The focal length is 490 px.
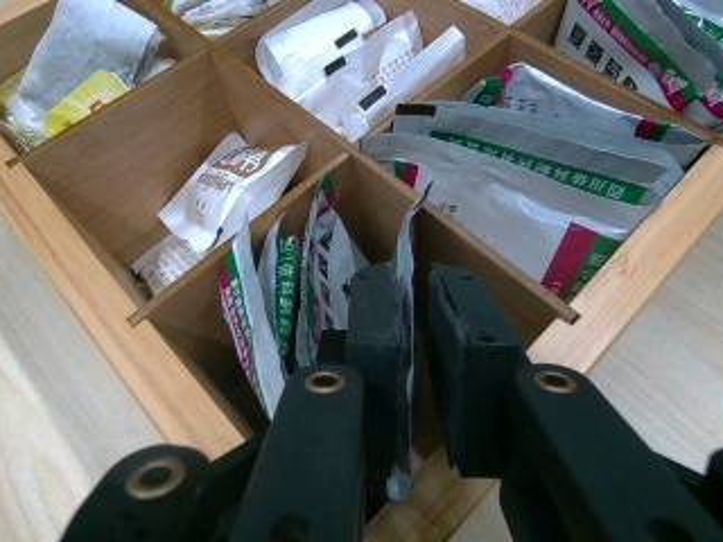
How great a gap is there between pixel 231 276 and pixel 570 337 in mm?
78

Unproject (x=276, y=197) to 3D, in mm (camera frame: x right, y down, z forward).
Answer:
(-27, -23, 157)

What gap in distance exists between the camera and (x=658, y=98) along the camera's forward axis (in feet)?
0.46

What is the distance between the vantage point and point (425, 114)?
12.7 centimetres

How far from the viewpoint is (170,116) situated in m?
0.17

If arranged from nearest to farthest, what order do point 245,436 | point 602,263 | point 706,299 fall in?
point 245,436
point 602,263
point 706,299

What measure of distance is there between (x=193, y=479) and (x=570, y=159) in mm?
116

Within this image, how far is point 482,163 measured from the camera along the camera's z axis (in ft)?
0.42

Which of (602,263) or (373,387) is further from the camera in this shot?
(602,263)

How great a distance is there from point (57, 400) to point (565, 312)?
18.1 cm

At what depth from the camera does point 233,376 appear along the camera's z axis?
6.39 inches

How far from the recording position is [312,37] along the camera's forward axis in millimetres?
178

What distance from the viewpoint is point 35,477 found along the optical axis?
171mm

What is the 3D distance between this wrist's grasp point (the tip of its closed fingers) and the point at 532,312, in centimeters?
3.0

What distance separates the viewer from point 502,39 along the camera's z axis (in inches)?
5.99

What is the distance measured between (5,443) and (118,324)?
0.11 m

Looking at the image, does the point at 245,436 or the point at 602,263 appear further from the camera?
the point at 602,263

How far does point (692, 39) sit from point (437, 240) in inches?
3.47

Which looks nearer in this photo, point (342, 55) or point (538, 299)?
point (538, 299)

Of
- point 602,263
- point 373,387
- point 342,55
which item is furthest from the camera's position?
point 342,55

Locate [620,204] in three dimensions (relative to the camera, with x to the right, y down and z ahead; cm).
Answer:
(6.3, -1.6, 11.7)

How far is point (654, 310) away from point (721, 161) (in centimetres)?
7.6

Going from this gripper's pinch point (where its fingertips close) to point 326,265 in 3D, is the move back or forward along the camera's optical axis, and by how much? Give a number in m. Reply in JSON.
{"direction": "forward", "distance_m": 0.024}

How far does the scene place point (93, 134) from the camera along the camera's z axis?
15.3cm

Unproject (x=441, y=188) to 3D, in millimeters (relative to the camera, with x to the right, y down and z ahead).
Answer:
(23, -24, 140)

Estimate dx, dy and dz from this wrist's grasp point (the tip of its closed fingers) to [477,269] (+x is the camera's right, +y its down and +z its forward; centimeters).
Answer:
(1.9, -0.7, 0.9)

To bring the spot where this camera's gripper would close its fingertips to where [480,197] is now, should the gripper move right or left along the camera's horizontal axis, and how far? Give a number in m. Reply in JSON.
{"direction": "right", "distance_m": 0.023}
